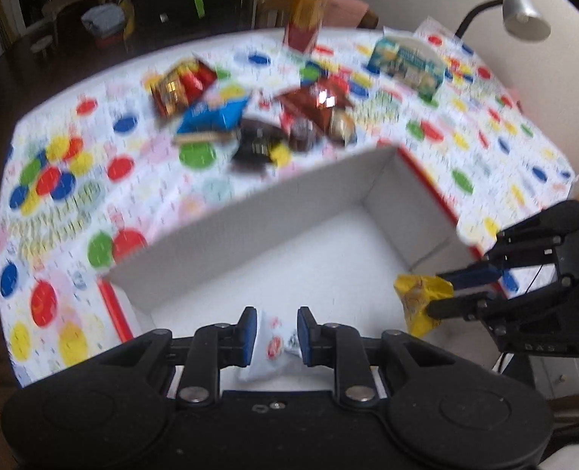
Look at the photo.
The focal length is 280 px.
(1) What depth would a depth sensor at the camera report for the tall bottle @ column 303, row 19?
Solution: 417mm
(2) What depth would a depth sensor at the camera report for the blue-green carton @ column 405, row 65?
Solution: 475mm
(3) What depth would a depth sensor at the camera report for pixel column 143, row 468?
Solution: 32mm
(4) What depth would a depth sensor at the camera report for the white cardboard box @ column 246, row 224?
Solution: 220mm
